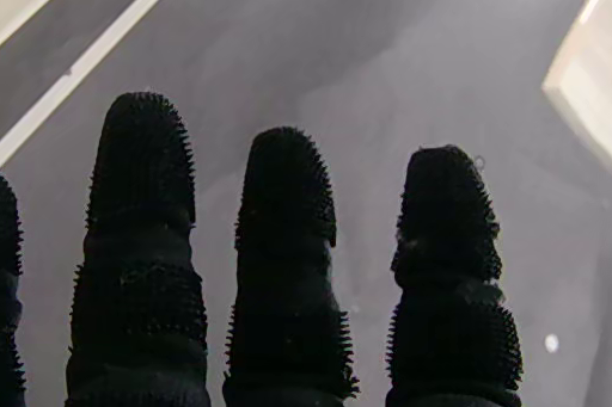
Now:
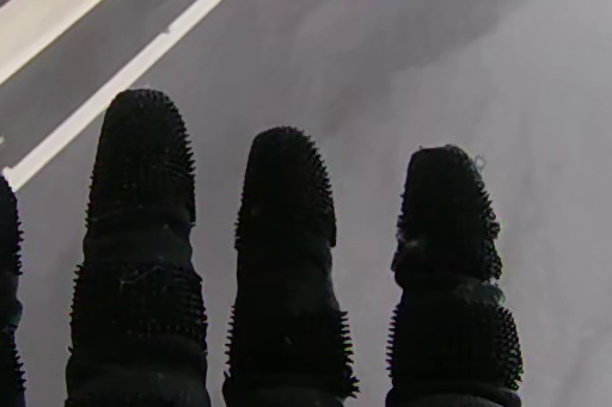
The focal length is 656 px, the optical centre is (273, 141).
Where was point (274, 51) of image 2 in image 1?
[180, 84]
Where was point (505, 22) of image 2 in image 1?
[402, 36]
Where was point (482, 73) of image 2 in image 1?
[385, 86]
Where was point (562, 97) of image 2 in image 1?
[463, 102]
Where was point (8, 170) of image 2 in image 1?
out of view
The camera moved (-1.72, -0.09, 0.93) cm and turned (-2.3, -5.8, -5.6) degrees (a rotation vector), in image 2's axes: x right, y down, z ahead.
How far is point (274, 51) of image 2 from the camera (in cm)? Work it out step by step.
Match in image 1: (180, 84)
Lens distortion: small
Without the rotation = (180, 84) rotated by (2.3, 5.8, 5.6) degrees = (254, 52)
Shift in x = 254 - 274 = -20 px
Pixels from centre = 254 - 273 = -19 px
Depth = (focal length * move right - pixels from centre * move ahead) / shift = (656 * (-1.72) - (-19) * 0.93) / (-20) = (-1128.32 - (-17.67)) / (-20) = -1110.65 / (-20) = 55.5 cm
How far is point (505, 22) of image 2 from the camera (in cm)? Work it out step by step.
Match in image 1: (402, 36)
Lens distortion: small
Without the rotation = (402, 36) rotated by (2.3, 5.8, 5.6) degrees = (485, 23)
Shift in x = 485 - 505 = -20 px
Pixels from centre = 485 - 273 = 212 px
Depth = (focal length * move right - pixels from centre * move ahead) / shift = (656 * (-1.72) - 212 * 0.93) / (-20) = (-1128.32 - 197.16) / (-20) = -1325.48 / (-20) = 66.3 cm
